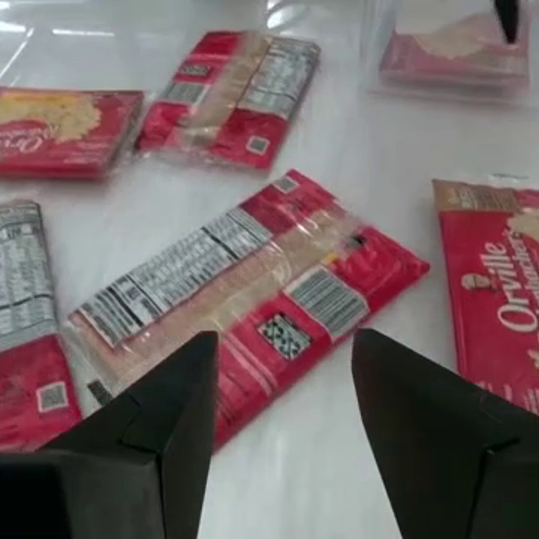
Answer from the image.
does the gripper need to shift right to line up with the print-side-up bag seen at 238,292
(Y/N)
N

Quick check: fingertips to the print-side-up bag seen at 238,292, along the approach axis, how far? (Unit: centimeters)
13.1

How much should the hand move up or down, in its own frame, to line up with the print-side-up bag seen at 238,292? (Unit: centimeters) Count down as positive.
3.7

